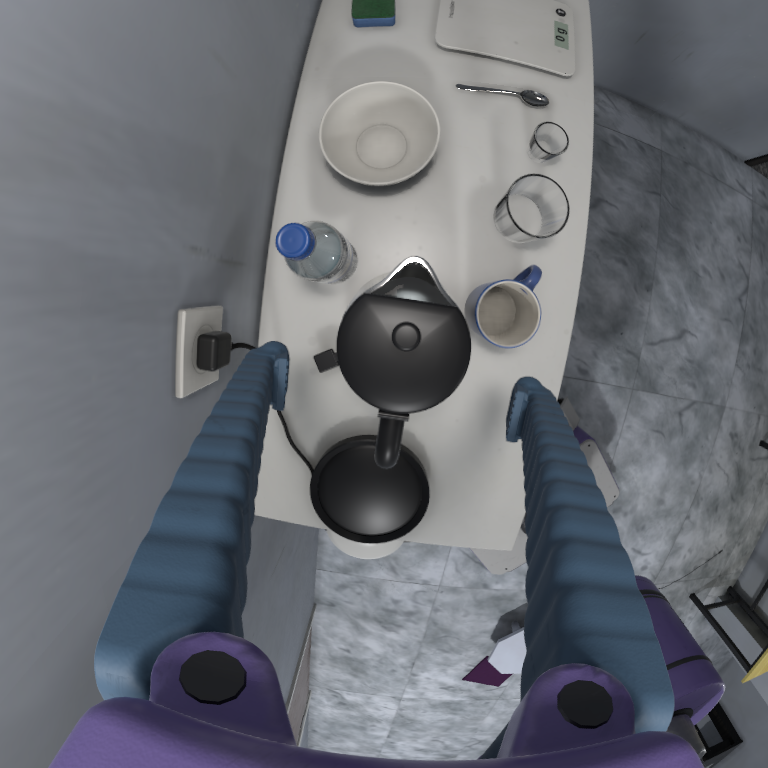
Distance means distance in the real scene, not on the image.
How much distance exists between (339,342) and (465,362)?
110 millimetres

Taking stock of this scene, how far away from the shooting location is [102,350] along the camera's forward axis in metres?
0.221

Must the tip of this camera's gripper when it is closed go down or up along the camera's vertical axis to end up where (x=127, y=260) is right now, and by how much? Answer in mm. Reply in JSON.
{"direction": "up", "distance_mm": 92}

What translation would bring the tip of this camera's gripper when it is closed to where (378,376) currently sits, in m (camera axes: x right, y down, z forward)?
(-0.017, -0.010, 0.033)

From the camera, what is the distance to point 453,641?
168.0 centimetres

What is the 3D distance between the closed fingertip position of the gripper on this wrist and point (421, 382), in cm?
3.8

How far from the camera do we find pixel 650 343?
130.5cm

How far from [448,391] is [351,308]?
0.111 m

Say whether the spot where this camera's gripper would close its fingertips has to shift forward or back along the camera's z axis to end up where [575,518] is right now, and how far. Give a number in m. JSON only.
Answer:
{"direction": "back", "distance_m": 0.202}

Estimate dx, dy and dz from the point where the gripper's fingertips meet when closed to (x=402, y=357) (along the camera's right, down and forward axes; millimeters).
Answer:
(3, -26, 27)

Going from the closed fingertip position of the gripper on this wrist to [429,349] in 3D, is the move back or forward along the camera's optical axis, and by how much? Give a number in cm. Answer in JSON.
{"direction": "forward", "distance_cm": 2.5}

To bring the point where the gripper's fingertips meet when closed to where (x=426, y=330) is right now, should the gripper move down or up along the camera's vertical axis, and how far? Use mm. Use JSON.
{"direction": "up", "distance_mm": 48}

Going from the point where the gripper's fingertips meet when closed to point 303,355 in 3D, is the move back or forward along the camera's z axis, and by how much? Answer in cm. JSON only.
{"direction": "forward", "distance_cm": 24.3}

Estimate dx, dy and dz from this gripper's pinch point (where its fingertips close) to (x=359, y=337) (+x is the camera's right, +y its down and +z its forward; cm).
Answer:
(-3.3, -4.3, 2.7)

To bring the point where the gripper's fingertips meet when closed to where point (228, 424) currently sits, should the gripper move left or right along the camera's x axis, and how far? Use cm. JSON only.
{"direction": "left", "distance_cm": 7.0}

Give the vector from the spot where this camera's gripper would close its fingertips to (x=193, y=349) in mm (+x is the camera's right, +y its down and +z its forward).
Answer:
(-194, -36, 40)

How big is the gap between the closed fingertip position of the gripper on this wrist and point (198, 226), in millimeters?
241

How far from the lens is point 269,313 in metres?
0.534

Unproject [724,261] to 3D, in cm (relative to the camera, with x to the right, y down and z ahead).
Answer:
(149.6, -53.8, 119.7)

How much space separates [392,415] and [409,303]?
0.327ft
